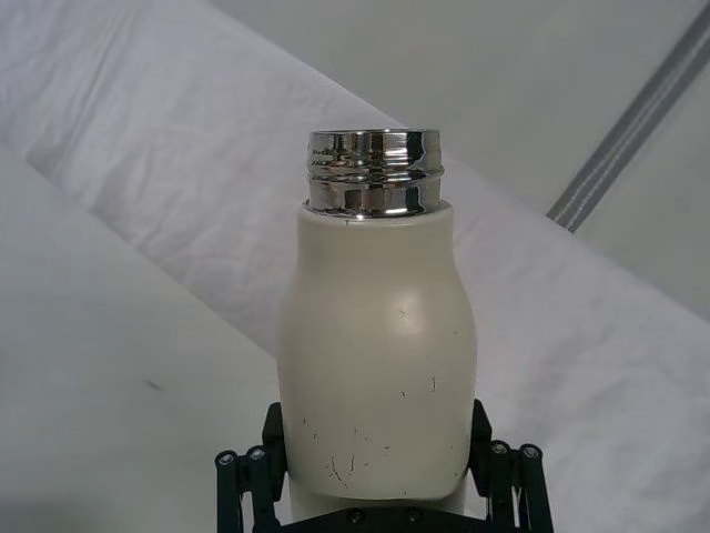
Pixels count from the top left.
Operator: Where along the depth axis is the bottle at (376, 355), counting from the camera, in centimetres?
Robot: 12.0 centimetres
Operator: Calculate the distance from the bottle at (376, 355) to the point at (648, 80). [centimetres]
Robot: 77.2 centimetres
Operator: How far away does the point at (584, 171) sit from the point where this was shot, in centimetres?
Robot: 68.9 centimetres
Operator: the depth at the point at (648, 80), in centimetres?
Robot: 66.7 centimetres
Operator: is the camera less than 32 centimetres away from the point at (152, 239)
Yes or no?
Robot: no
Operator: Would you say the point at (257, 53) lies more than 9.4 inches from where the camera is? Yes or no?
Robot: yes
